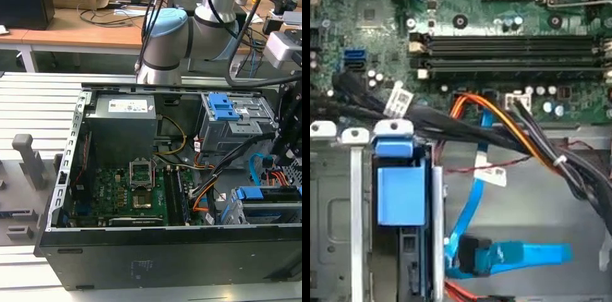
Query: Which is at a greater distance from the camera, the spot at pixel [472, 59] or the disk at [401, 196]? Answer in JSON.
Result: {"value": "spot at pixel [472, 59]"}
Query: Report the depth value at the spot at pixel [585, 280]. Measure in inches. Answer in JSON.
Result: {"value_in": 14.4}
Query: how far away is the spot at pixel [386, 86] from the camera in this shot
Measure in inches. Answer in JSON.
Result: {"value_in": 13.2}
Query: depth from camera for the spot at pixel [514, 60]
Measure in inches. Answer in JSON.
Result: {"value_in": 13.4}
